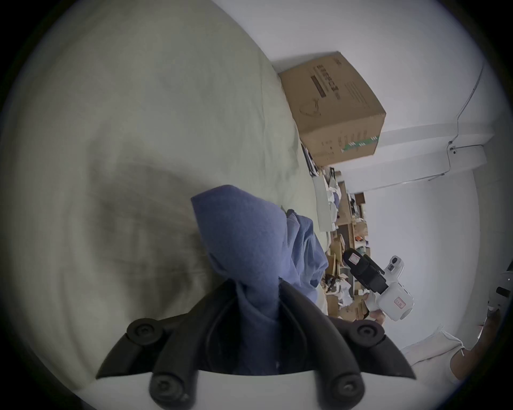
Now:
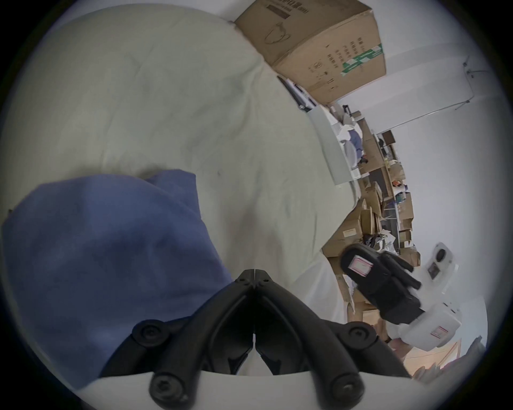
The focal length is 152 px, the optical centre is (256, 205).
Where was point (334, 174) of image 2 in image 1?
[321, 224]
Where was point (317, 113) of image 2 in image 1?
[319, 179]
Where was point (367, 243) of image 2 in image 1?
[328, 281]
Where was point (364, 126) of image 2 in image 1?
[343, 188]
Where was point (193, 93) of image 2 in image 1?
[282, 161]
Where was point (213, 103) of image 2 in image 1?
[288, 170]
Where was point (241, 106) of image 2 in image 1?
[294, 175]
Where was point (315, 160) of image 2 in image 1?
[313, 213]
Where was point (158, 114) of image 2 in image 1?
[276, 172]
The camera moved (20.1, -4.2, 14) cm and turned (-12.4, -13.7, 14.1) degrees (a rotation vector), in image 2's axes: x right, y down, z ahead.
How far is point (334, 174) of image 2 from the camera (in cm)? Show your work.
Same point in image 1: (321, 224)
Lens distortion: too large to triangulate
Depth by eye ≈ 44.5 cm
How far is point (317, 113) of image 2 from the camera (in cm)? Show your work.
Same point in image 1: (319, 179)
Lens distortion: too large to triangulate
Depth by eye ≈ 43.2 cm
